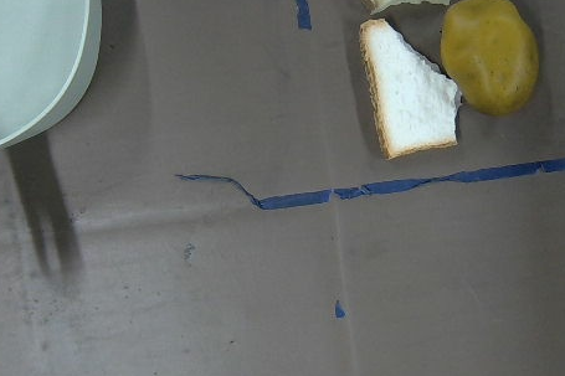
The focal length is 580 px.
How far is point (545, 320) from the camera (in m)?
0.49
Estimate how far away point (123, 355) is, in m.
0.47
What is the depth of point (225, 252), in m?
0.47
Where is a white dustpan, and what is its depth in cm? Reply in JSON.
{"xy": [13, 13], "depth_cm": 44.8}
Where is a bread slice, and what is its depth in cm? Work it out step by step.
Pixel: (415, 99)
Opposite edges: (404, 40), (425, 148)
Size in the image = √((425 − 404)² + (148 − 40)²) = 110 px
Real size ≈ 8.6 cm
Distance from the camera = focal length × real size ÷ size in the image = 580 × 8.6 ÷ 110 = 45.3 cm
